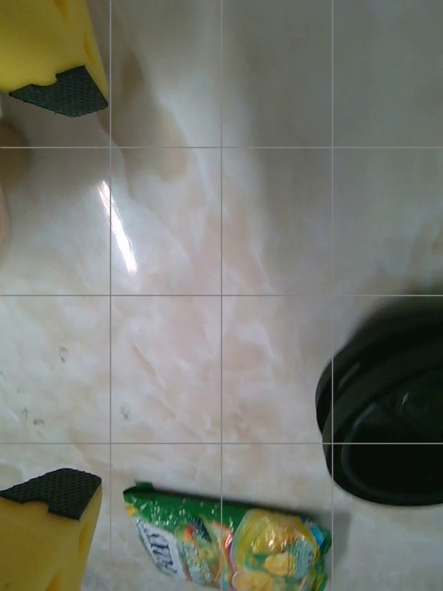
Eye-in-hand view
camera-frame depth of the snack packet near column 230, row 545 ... 246 millimeters.
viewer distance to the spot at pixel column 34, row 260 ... 161 millimeters.
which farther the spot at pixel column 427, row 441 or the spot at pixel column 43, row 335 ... The spot at pixel column 43, row 335.
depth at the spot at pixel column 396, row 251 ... 131 millimeters.
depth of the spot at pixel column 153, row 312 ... 167 millimeters.
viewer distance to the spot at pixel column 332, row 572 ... 304 millimeters.
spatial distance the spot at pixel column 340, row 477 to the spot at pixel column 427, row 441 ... 44 millimeters.
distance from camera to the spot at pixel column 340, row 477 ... 146 millimeters.
